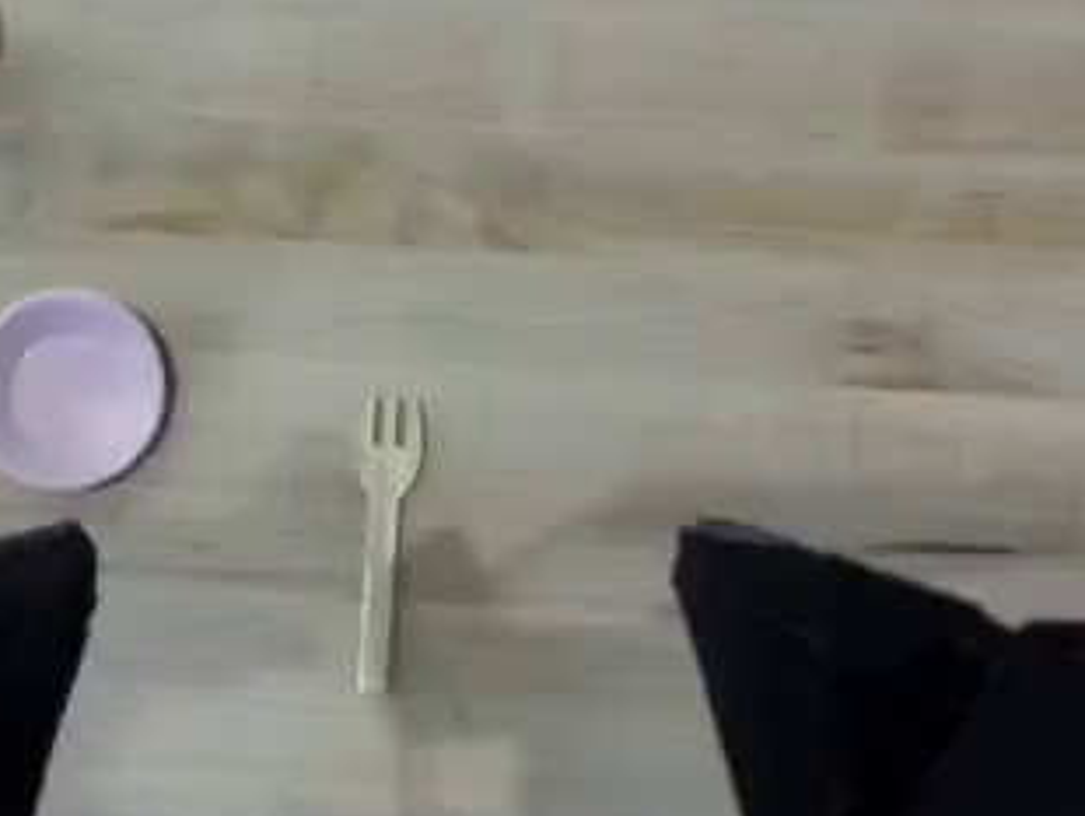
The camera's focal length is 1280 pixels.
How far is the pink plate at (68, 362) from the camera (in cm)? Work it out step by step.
Real size ≈ 7.8 cm
Opposite edges: (66, 292), (66, 492)
Size in pixels = 492 - 292 = 200 px
Depth = focal length * real size / size in pixels = 1280 * 7.8 / 200 = 49.9 cm
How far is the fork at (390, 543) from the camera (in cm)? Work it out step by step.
Real size ≈ 10.3 cm
Opposite edges: (390, 397), (390, 667)
Size in pixels = 667 - 397 = 270 px
Depth = focal length * real size / size in pixels = 1280 * 10.3 / 270 = 48.8 cm
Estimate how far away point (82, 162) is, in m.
0.51
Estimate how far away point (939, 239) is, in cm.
48.0
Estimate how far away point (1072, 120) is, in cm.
48.0
